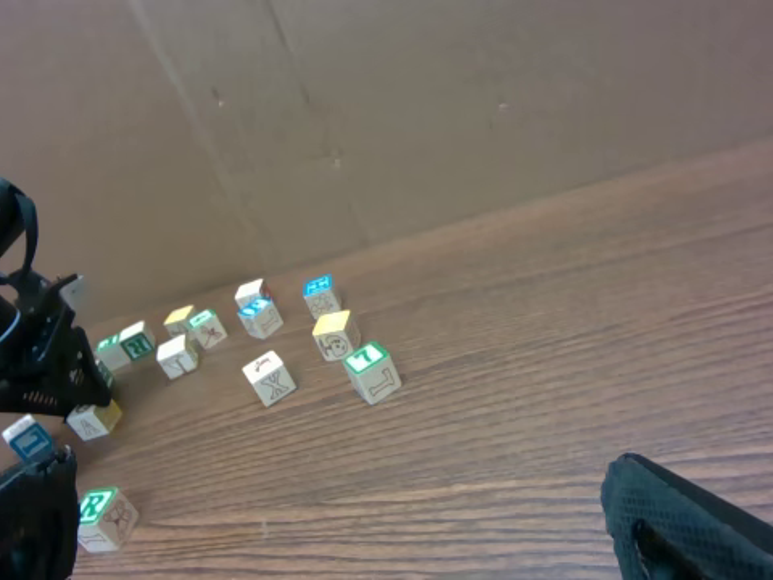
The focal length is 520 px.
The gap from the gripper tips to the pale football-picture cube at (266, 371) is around 346 millimetres.
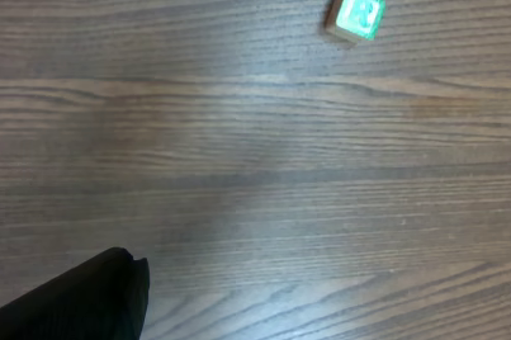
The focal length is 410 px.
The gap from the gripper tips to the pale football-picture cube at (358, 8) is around 225 millimetres.
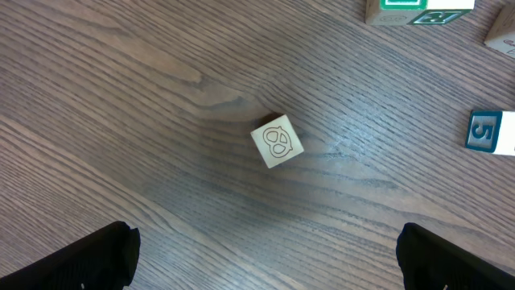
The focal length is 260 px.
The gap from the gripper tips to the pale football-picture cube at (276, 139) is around 103 millimetres.
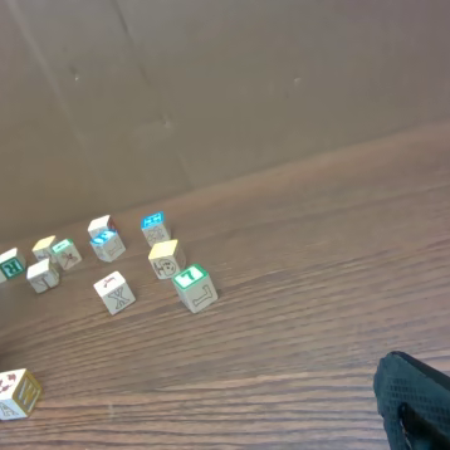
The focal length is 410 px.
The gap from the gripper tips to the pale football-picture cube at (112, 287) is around 346 millimetres.
